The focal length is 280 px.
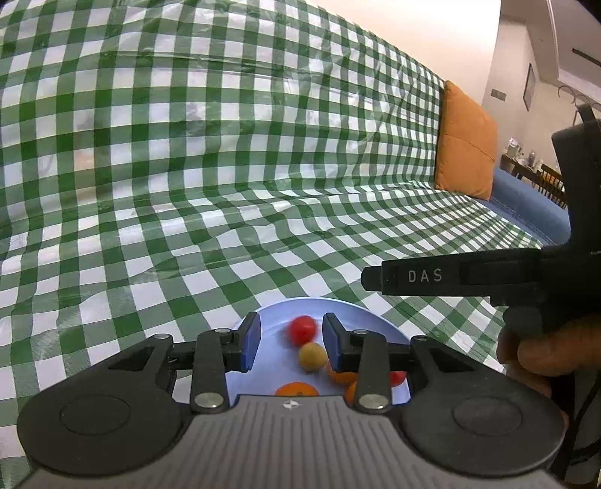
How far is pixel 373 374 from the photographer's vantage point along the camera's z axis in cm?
7.1

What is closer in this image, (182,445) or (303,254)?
(182,445)

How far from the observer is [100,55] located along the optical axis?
243mm

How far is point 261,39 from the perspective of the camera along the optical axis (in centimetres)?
39.5

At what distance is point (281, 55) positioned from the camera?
0.430 m

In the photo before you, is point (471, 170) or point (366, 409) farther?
point (471, 170)

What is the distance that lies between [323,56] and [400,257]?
17.08 inches

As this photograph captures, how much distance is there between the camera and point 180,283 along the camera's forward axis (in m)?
0.283

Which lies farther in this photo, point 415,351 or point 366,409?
point 415,351

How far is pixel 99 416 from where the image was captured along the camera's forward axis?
0.044 meters

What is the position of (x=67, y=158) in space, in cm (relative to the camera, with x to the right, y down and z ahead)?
(-32.1, -13.2, 28.5)

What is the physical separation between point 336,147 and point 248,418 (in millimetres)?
603

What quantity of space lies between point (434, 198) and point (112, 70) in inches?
33.58

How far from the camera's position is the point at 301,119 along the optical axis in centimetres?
50.7

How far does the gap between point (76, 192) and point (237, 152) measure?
0.282 meters

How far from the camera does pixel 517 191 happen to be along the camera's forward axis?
1.002 m

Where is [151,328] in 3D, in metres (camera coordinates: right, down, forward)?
(-0.131, 0.072, 0.228)

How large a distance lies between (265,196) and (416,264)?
39.8 centimetres

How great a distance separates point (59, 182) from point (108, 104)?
0.132 metres

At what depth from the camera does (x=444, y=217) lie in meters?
0.666

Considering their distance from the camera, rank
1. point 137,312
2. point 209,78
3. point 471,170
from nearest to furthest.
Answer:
point 137,312 < point 209,78 < point 471,170

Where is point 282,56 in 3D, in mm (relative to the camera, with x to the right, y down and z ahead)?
(-19, -363, 433)

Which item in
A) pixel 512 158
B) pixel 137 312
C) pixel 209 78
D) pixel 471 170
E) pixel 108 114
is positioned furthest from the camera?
pixel 512 158
